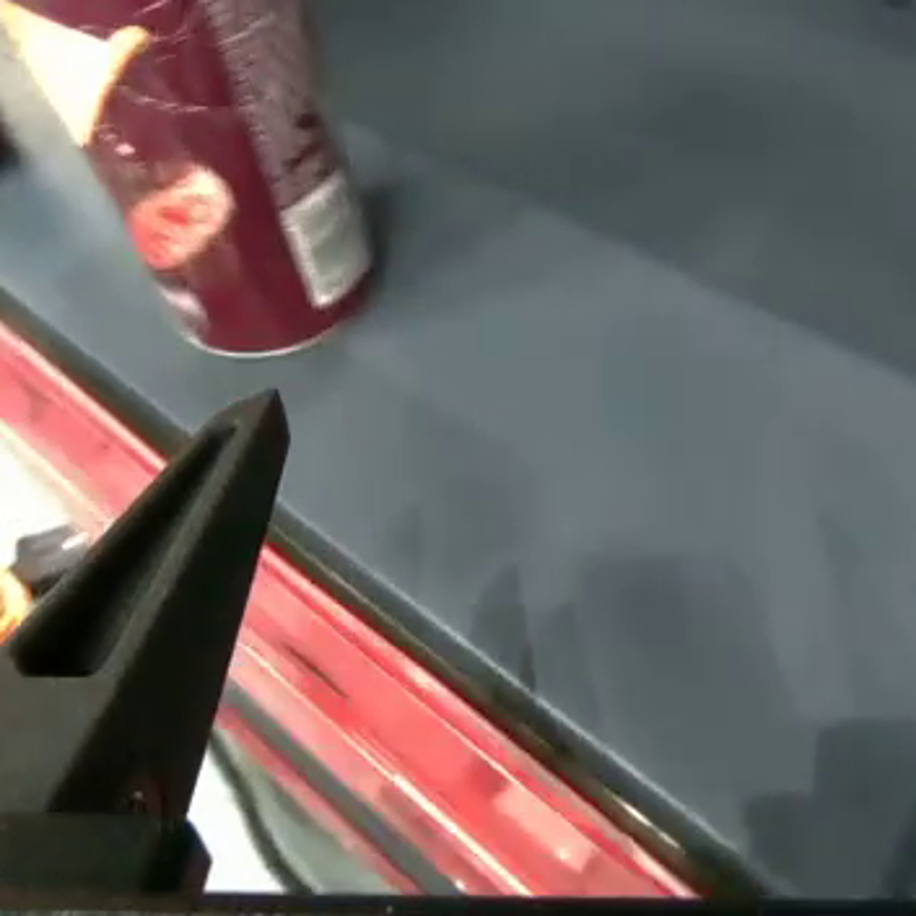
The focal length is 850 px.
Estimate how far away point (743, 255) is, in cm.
27.6
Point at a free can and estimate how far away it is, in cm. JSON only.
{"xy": [237, 175], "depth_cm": 20.8}
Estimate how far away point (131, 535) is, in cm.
9.1
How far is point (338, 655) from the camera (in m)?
0.22
